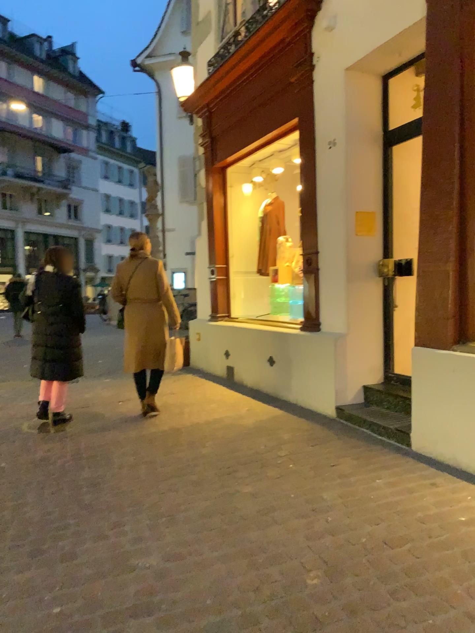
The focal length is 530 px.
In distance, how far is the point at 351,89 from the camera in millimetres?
4324

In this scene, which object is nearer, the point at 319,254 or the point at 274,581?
the point at 274,581

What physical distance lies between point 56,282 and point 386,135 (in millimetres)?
3156

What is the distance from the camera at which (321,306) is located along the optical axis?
482 cm

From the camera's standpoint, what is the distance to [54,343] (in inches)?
184

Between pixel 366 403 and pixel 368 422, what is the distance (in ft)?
0.84

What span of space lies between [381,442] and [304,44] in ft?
12.1

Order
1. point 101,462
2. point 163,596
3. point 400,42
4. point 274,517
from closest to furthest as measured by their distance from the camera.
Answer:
point 163,596 → point 274,517 → point 101,462 → point 400,42

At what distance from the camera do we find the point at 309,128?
16.1ft

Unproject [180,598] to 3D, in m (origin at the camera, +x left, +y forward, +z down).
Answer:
(0.22, 2.03, 1.12)

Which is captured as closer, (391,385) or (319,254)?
(391,385)

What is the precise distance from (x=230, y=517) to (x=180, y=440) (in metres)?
1.38

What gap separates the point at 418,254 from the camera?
3.44m

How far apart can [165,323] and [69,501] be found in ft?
6.80

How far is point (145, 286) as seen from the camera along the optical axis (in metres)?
4.73

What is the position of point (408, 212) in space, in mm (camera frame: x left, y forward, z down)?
(-1513, 4629, -854)

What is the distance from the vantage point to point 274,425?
14.1 ft

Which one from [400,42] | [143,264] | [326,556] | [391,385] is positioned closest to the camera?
[326,556]

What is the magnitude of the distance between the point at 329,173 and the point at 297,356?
1688mm

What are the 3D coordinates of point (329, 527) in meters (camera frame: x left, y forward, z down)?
(-0.44, 2.51, 1.04)

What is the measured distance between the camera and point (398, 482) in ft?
9.79

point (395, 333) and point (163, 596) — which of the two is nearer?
point (163, 596)

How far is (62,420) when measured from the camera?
187 inches
